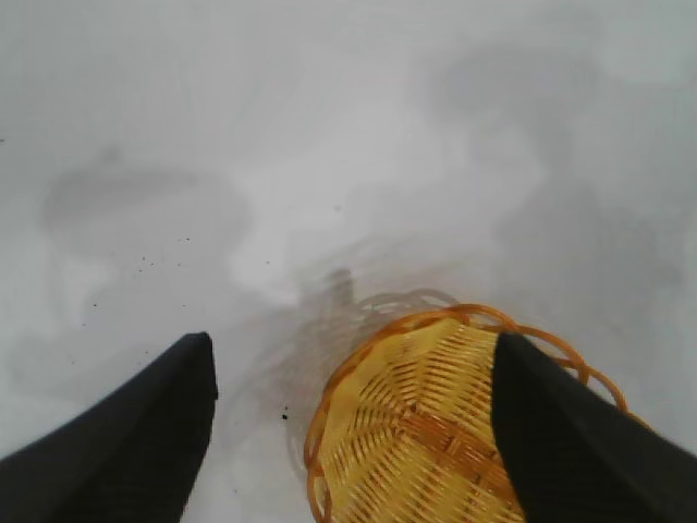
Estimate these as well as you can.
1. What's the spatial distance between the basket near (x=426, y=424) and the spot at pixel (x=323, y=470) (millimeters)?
48 mm.
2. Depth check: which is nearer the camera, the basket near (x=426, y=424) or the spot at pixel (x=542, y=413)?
The spot at pixel (x=542, y=413).
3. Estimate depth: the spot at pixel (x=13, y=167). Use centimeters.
23.7 cm.
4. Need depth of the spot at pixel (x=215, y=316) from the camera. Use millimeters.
252 mm.
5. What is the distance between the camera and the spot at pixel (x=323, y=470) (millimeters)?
225 mm.
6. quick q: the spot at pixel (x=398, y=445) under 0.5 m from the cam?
Yes.
